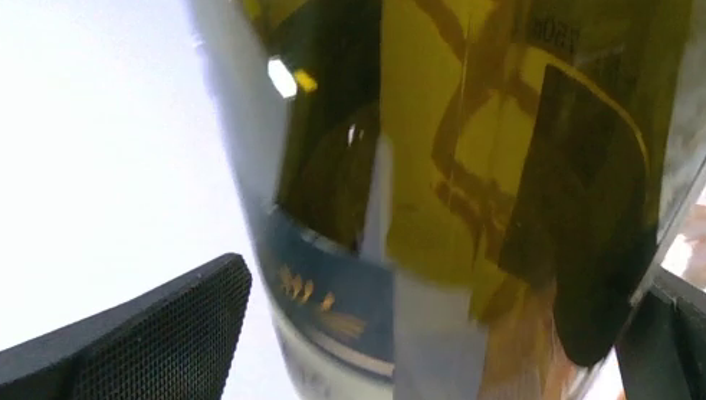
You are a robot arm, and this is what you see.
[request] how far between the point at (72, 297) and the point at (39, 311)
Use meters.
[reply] about 0.032 m
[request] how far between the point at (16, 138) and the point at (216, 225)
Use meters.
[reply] about 0.233 m
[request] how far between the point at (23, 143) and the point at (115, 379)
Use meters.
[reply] about 0.704 m
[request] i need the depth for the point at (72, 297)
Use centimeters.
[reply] about 67.8 cm
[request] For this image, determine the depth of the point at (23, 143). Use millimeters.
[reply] about 722 mm
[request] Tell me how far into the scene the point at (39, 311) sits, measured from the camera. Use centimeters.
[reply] about 67.4 cm
